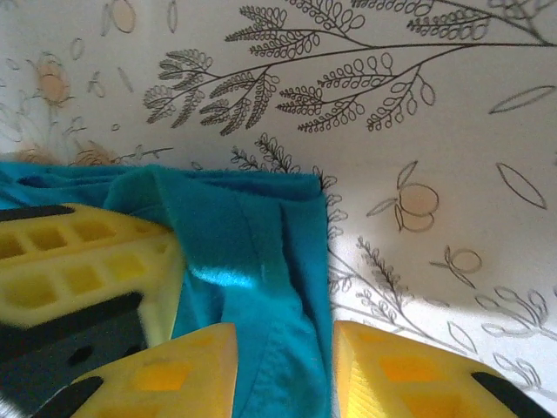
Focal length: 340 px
vertical offset, wrist-cam image, gripper line to the blue cloth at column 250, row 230
0.029 m up
Side offset from my fingertips to the blue cloth?
0.009 m left
